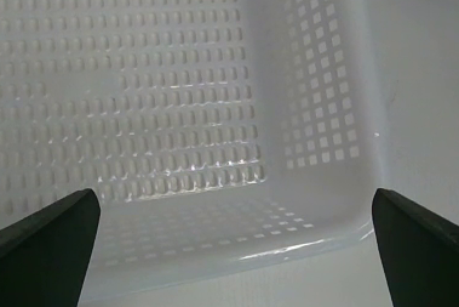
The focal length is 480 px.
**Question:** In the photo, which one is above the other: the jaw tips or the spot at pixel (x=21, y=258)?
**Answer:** The jaw tips

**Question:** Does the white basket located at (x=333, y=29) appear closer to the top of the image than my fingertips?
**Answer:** Yes

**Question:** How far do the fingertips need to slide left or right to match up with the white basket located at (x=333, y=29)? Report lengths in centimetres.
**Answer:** Right: 6.2 cm

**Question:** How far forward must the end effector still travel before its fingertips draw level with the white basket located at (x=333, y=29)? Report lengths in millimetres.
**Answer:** 169 mm

